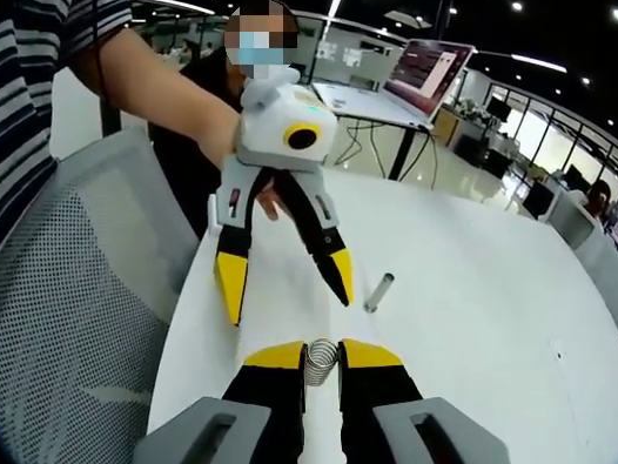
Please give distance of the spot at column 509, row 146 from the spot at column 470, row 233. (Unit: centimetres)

509.6

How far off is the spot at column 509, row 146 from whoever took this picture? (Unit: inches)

140.4

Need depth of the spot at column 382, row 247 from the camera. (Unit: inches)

14.6

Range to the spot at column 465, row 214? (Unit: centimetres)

53.2

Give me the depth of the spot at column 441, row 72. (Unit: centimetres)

46.8

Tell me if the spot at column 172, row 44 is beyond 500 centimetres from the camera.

No.

